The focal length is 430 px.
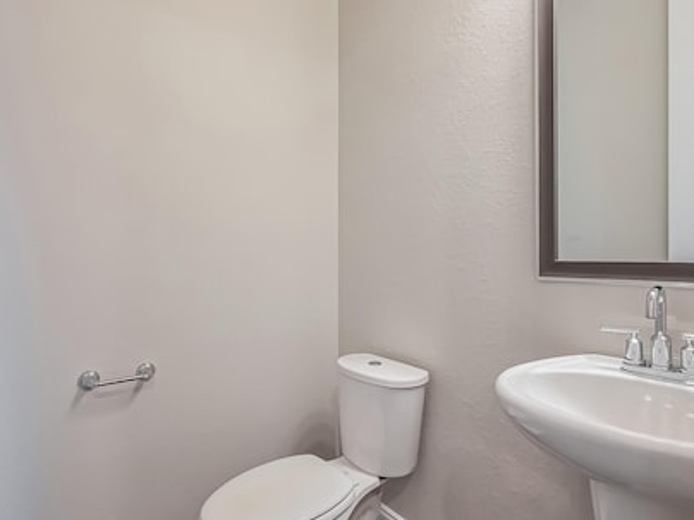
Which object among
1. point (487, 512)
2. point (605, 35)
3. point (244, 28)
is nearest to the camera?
point (605, 35)

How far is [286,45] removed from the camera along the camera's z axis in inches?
65.8

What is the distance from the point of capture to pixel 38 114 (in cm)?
122

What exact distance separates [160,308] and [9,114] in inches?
27.1

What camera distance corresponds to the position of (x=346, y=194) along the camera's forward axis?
70.3 inches

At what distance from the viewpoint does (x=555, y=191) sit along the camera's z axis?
3.68 ft

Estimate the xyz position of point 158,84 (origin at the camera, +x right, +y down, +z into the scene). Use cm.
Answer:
(-62, -57, 141)

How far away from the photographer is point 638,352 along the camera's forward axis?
2.95 feet

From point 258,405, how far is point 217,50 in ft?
4.29

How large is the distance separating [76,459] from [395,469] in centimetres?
98

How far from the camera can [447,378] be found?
54.5 inches

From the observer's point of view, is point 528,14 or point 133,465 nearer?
point 528,14

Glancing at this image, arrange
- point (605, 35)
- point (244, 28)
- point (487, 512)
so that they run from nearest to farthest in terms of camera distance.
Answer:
point (605, 35)
point (487, 512)
point (244, 28)

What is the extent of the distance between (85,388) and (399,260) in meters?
1.08

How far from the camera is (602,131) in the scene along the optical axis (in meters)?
1.09

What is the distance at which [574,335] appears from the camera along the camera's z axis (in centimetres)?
107

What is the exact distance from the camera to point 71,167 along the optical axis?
1.28 meters

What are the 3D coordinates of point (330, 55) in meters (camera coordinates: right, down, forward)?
(-0.07, -0.85, 1.79)

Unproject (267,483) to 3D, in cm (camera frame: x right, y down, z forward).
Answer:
(-23, 65, 127)

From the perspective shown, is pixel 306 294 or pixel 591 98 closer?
pixel 591 98

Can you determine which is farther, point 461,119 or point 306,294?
point 306,294

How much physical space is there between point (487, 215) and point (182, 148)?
1.02m

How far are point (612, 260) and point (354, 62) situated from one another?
1.21 metres
